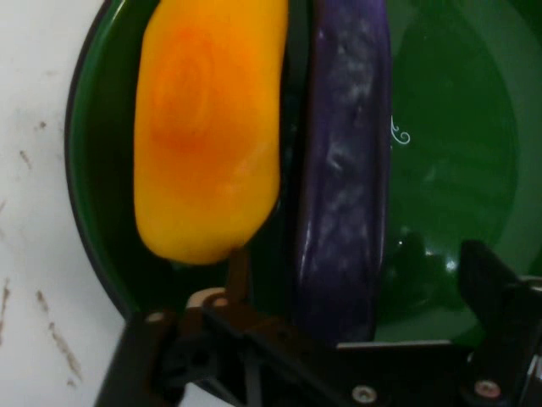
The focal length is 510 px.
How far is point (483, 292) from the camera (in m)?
0.163
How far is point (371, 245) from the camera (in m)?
0.187
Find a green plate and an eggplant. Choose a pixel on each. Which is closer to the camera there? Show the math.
Green plate: pixel (466, 129), depth ≈ 22.5 cm
Eggplant: pixel (343, 199), depth ≈ 18.6 cm
Comparison: 18.6 < 22.5
Answer: eggplant
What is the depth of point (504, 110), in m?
0.223
